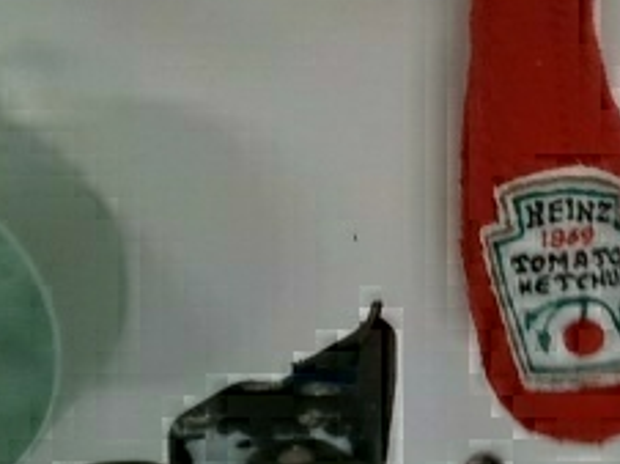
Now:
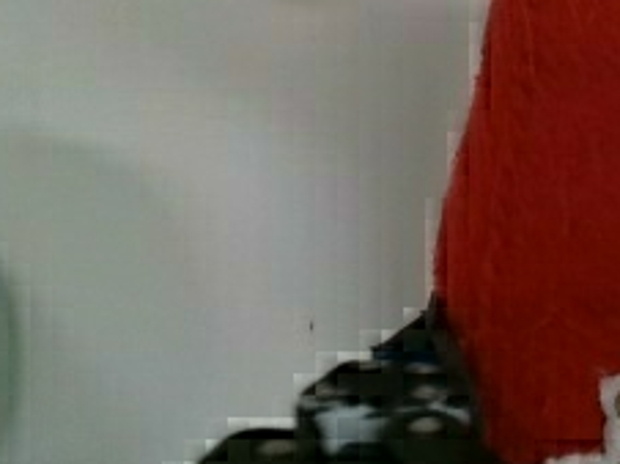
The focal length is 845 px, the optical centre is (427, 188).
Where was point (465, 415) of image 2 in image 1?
on the gripper
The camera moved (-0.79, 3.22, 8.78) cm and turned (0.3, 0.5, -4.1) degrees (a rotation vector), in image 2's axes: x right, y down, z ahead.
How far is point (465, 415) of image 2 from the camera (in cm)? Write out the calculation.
Match in image 1: it moves with the camera, so can't triangulate
Depth by eye: about 11.4 cm
